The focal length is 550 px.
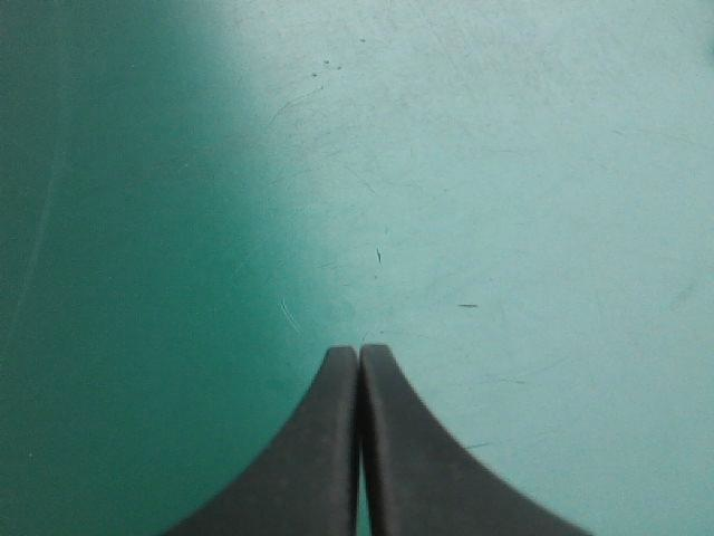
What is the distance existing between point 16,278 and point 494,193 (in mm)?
259

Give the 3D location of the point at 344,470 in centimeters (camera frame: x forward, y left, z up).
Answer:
(7.3, 0.1, -3.0)

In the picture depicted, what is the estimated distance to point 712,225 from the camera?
27.1 cm

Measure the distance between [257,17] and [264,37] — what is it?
0.074 ft

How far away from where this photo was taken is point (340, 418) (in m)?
0.086

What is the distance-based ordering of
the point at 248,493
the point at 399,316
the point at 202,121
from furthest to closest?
1. the point at 202,121
2. the point at 399,316
3. the point at 248,493

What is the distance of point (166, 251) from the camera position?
29.7cm

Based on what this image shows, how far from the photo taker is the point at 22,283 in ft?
0.971

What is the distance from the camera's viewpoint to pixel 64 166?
335mm

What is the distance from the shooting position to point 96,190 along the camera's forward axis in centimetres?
32.3

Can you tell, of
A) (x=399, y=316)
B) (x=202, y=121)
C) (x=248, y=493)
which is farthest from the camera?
(x=202, y=121)

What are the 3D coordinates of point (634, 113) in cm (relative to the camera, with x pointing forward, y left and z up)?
(31.0, -15.7, 7.1)

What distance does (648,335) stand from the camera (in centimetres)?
24.7

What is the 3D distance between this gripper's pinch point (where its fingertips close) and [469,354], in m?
0.143

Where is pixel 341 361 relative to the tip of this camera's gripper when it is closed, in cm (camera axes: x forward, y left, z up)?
(-1.3, 0.4, 0.8)

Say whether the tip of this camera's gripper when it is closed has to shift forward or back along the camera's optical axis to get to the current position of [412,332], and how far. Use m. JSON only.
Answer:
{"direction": "forward", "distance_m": 0.139}

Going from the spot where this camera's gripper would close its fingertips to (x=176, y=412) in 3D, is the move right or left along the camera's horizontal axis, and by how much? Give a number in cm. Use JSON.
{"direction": "left", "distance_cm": 8.1}

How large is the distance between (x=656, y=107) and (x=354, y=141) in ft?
0.556

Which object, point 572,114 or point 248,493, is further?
point 572,114

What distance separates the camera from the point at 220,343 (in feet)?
0.876

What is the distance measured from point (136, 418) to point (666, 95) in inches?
12.79

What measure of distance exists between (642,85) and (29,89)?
0.385 m

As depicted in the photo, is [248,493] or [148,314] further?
[148,314]

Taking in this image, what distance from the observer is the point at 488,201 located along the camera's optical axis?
0.955ft

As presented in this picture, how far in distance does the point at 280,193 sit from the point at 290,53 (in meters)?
0.113

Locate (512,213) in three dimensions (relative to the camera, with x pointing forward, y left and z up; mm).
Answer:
(286, -83, 14)
